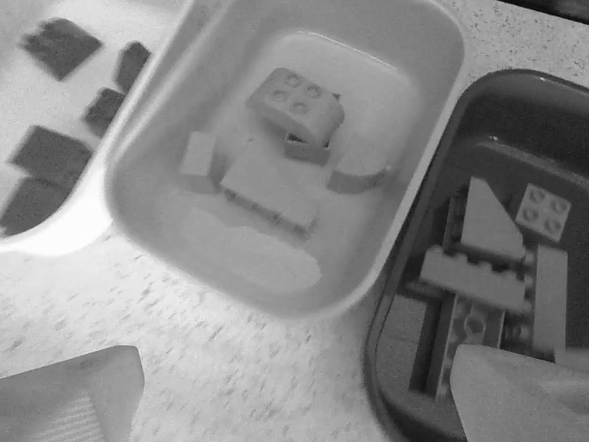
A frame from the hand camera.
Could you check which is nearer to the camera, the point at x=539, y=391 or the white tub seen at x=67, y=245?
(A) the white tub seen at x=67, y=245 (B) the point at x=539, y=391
B

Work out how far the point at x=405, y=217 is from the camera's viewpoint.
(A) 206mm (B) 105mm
A

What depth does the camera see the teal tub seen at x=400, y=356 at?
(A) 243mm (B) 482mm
A

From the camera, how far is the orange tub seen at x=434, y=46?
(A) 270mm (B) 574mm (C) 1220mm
A

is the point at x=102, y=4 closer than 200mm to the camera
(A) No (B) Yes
A

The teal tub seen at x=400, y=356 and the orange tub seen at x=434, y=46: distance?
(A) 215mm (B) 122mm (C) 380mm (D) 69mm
A

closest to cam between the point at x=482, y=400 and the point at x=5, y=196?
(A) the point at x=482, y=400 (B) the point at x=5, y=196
A

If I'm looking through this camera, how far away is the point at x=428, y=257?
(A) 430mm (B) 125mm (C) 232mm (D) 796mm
C

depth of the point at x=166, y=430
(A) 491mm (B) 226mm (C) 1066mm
B

